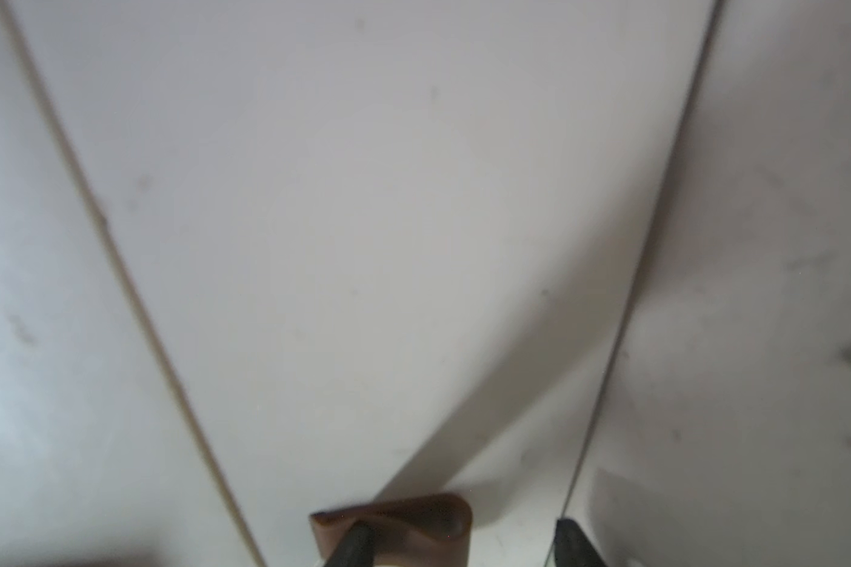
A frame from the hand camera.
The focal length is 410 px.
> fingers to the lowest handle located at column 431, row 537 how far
It's 0.3 in.
